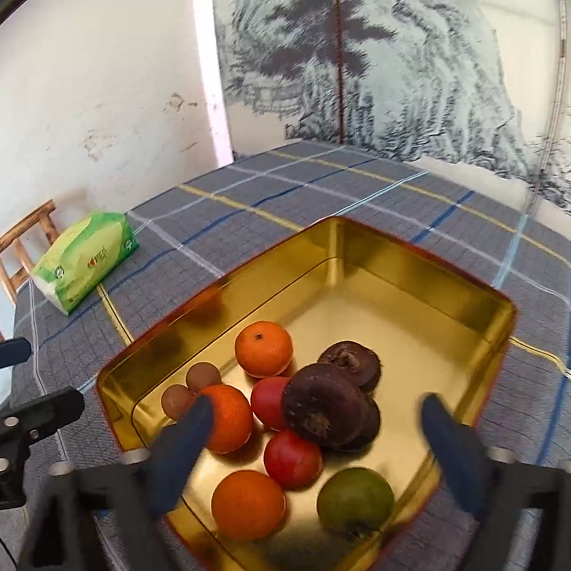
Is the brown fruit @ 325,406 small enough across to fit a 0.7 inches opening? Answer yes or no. No
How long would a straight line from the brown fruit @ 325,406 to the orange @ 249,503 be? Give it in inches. 2.3 inches
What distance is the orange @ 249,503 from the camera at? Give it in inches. 4.4 inches
